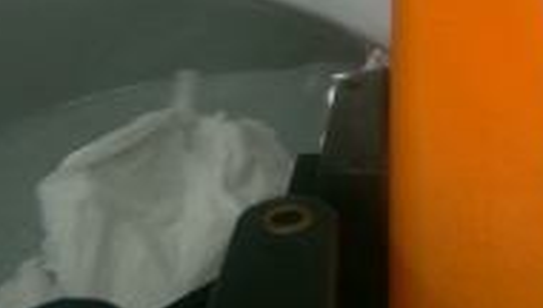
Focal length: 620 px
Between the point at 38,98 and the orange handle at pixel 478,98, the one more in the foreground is the orange handle at pixel 478,98.
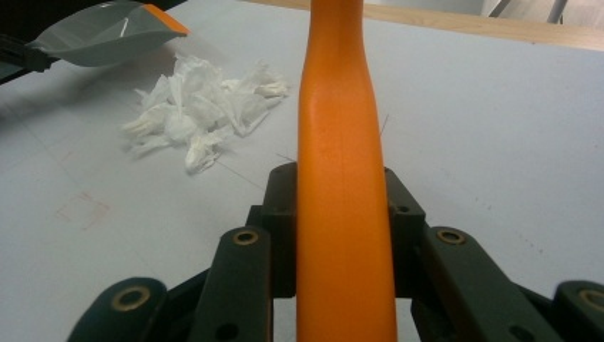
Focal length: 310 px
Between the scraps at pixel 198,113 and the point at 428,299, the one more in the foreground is the point at 428,299.
